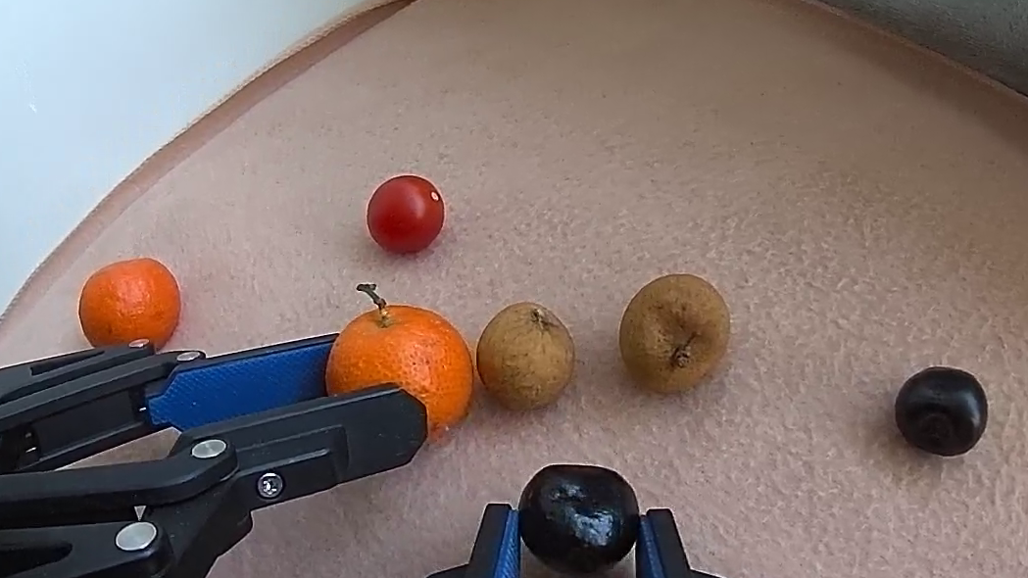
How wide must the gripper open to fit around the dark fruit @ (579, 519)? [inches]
about 1 inch
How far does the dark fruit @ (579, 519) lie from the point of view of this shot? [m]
about 0.11 meters
